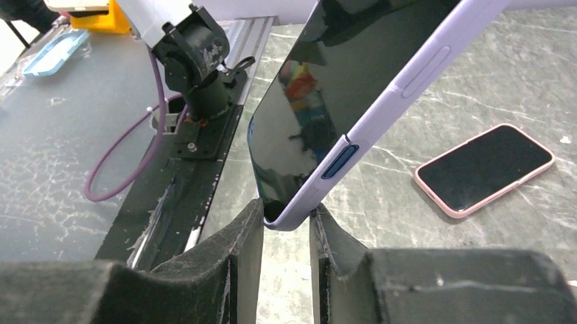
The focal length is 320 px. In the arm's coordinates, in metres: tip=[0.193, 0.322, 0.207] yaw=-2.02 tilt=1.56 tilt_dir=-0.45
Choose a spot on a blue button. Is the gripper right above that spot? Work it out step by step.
Blue button: pixel (339, 160)
Spot straight below the gripper: (288, 208)
Offset right in the picture ~ 0.023 m
Offset up in the picture ~ -0.008 m, ignoring height (the point only appears above the landing spot because of the viewpoint)
Picture right, in the arm's axes = (cos(yaw), sin(yaw)) = (cos(-2.02), sin(-2.02)) = (-0.434, -0.901)
Picture up, in the arm's axes = (-sin(yaw), cos(yaw)) = (0.901, -0.434)
Move = offset right * picture right + offset up * picture up = 0.023 * (-0.434, -0.901) + (-0.008) * (0.901, -0.434) = (-0.017, -0.017) m
New position = tip + move = (0.193, 0.322) + (-0.017, -0.017) = (0.176, 0.305) m
Length of the move = sqrt((-0.017)**2 + (-0.017)**2) = 0.024 m
Lined up (within 0.02 m)? 0.024 >= 0.02, so no
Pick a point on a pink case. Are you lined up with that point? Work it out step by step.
Pink case: pixel (484, 168)
Spot straight below the gripper: (288, 208)
Offset right in the picture ~ 0.197 m
Offset up in the picture ~ 0.151 m
Picture right, in the arm's axes = (cos(yaw), sin(yaw)) = (cos(-2.02), sin(-2.02)) = (-0.434, -0.901)
Picture up, in the arm's axes = (-sin(yaw), cos(yaw)) = (0.901, -0.434)
Move = offset right * picture right + offset up * picture up = 0.197 * (-0.434, -0.901) + 0.151 * (0.901, -0.434) = (0.051, -0.243) m
New position = tip + move = (0.193, 0.322) + (0.051, -0.243) = (0.244, 0.079) m
Length of the move = sqrt(0.051**2 + (-0.243)**2) = 0.248 m
Lined up (within 0.02 m)? 0.248 >= 0.02, so no
